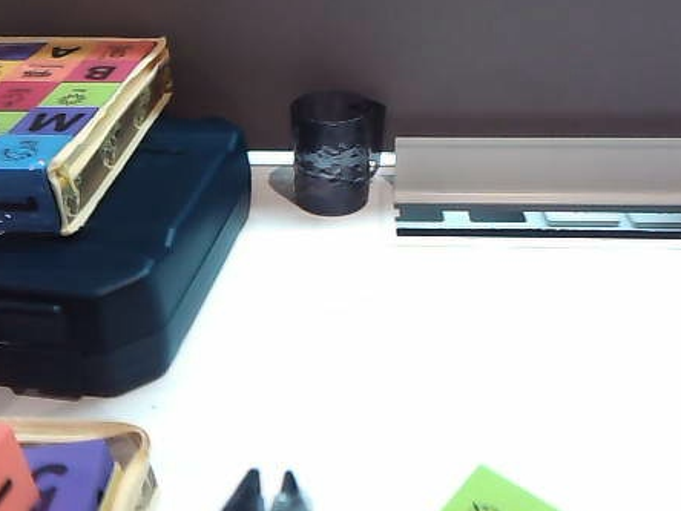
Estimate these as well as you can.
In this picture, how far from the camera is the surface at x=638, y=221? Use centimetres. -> 65.4 cm.
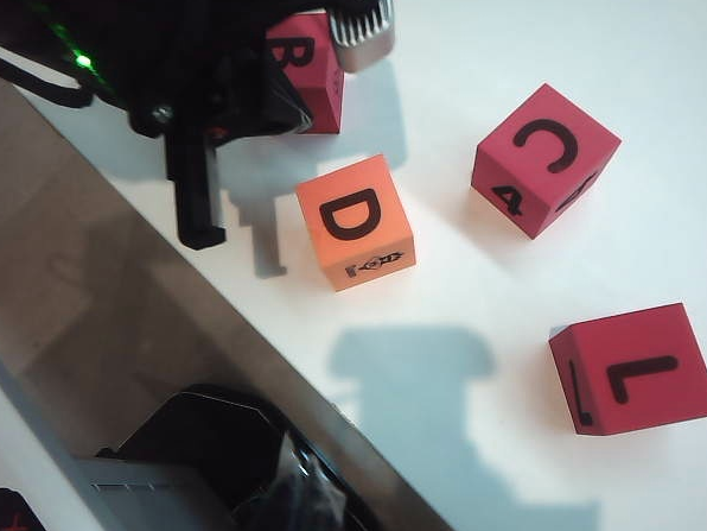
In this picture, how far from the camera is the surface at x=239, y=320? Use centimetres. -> 113.9 cm.
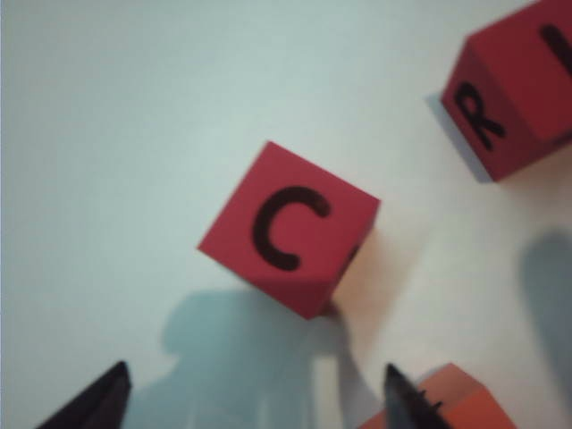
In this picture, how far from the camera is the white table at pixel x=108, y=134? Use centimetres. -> 22.9 cm.
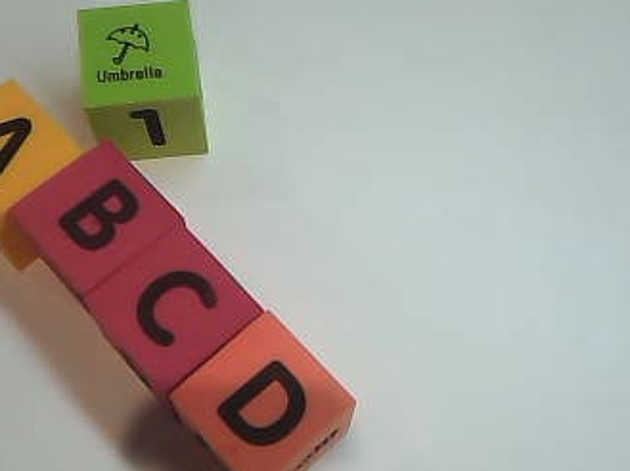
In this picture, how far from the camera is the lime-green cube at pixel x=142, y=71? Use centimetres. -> 38.1 cm.
